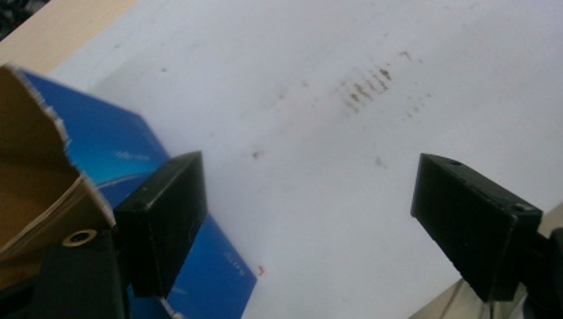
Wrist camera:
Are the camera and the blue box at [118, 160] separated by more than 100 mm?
yep
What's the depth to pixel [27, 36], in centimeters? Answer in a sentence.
The depth of pixel [27, 36] is 36.2 cm.
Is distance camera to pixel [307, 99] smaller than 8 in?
nope
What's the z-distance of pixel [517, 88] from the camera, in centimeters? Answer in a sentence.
Pixel [517, 88] lies at roughly 32.8 cm from the camera.
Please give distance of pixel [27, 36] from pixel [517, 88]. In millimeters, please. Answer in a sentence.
In the real scene, pixel [27, 36] and pixel [517, 88] are separated by 597 mm, point to point.
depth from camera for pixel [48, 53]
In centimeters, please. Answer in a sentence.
Pixel [48, 53] sits 36.0 cm from the camera.
